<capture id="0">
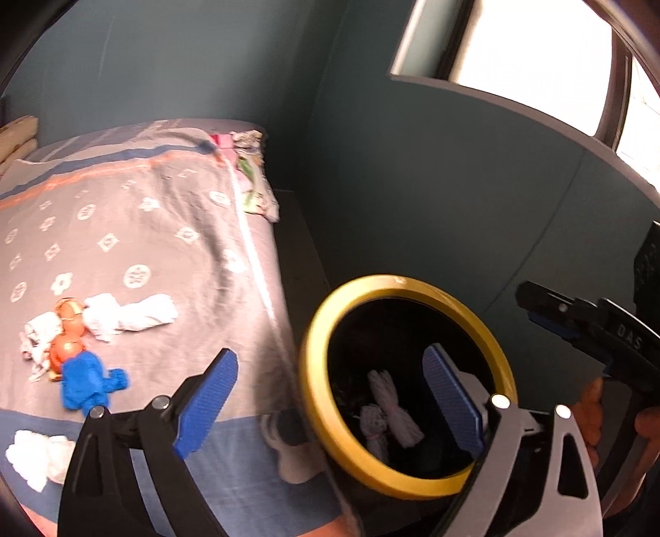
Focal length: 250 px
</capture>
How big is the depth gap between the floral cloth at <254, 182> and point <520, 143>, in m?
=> 0.27 meters
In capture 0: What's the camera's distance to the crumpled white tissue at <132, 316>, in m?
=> 0.23 meters
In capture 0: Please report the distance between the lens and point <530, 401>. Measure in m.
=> 0.29 meters
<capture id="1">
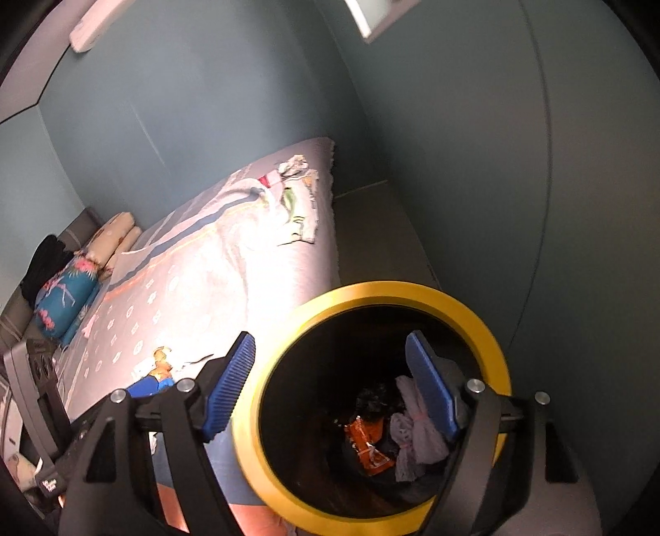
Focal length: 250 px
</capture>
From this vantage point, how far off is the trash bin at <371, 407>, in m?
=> 0.36 meters
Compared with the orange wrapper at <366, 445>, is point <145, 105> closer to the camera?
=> No
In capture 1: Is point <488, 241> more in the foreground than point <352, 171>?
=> Yes
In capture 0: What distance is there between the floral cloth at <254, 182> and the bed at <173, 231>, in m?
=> 0.27 meters
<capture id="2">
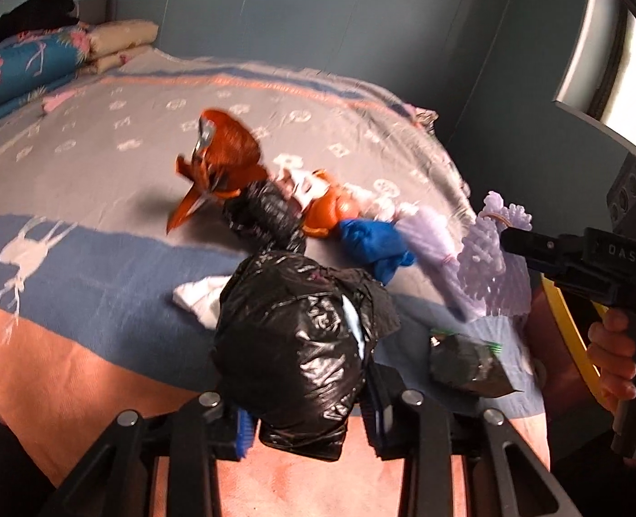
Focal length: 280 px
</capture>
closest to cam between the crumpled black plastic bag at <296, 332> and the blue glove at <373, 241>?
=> The crumpled black plastic bag
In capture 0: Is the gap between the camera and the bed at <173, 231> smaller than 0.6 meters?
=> Yes
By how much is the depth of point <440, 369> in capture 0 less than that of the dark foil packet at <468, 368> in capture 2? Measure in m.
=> 0.09 meters
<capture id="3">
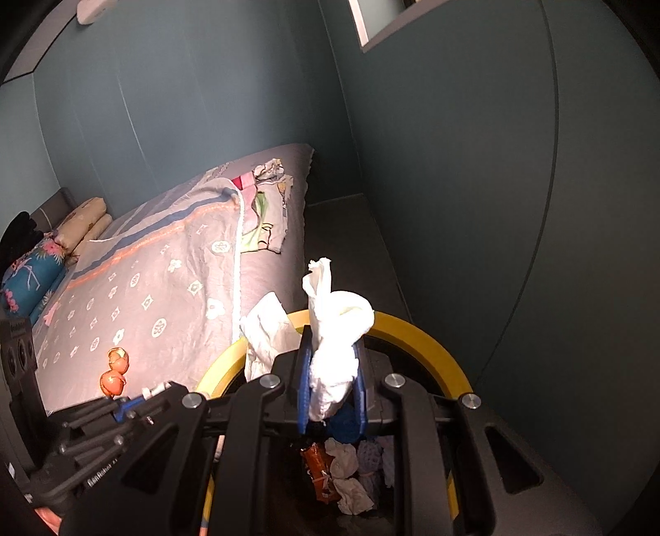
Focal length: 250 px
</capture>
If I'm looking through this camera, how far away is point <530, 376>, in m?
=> 0.19 meters
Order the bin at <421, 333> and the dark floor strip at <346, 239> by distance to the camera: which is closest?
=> The bin
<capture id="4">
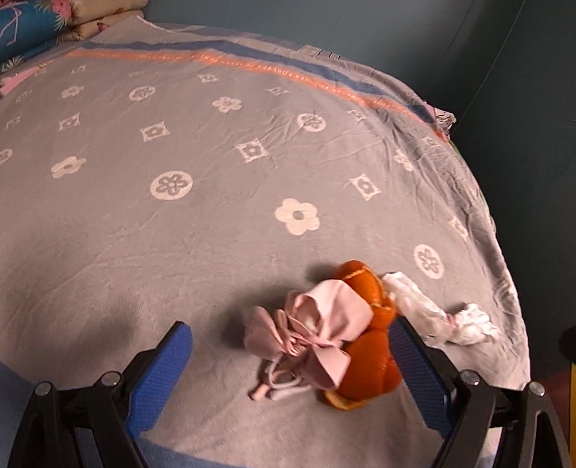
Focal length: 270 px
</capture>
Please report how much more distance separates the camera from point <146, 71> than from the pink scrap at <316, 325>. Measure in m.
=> 0.24 meters
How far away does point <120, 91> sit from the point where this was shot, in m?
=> 0.34 meters
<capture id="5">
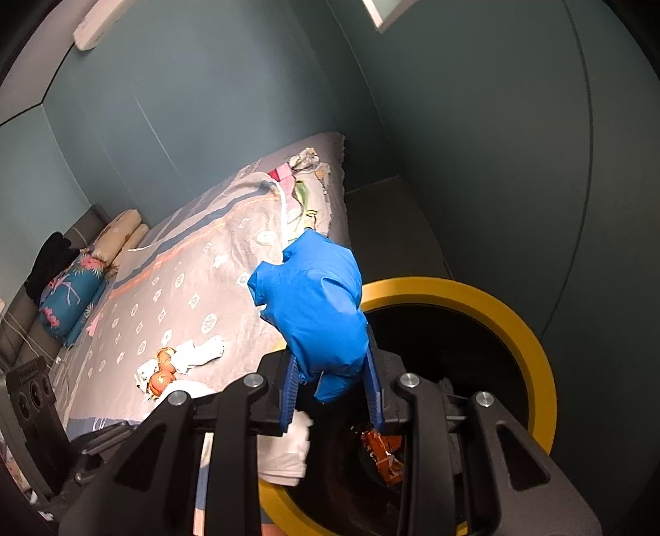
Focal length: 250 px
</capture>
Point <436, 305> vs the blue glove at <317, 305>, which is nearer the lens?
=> The blue glove at <317, 305>
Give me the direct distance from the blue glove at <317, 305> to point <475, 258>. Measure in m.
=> 0.61 meters
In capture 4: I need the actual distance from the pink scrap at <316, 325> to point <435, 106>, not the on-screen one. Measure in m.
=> 1.59 meters
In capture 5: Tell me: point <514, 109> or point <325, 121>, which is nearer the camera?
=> Point <514, 109>
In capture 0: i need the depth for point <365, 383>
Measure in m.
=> 0.40 meters
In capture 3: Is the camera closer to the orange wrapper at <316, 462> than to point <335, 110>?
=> Yes
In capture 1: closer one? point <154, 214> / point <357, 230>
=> Point <357, 230>
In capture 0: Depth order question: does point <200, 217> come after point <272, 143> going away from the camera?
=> No
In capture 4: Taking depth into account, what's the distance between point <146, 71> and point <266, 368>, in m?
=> 0.55 meters
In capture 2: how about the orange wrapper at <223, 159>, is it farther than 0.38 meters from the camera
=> No
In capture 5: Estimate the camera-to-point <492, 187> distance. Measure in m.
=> 0.35 meters
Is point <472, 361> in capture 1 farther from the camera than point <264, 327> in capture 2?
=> Yes
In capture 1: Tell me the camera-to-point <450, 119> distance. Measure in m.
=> 0.33 meters
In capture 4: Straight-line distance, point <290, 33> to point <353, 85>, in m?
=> 0.99 meters
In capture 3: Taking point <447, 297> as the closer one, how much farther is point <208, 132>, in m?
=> 0.88 meters
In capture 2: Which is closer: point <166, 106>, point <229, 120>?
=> Point <229, 120>
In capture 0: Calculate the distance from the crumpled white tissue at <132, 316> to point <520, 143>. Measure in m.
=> 0.63 meters
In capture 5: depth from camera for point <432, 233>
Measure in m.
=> 1.08 meters
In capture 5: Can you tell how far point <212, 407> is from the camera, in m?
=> 0.07 meters
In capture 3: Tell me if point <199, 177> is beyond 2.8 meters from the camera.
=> No
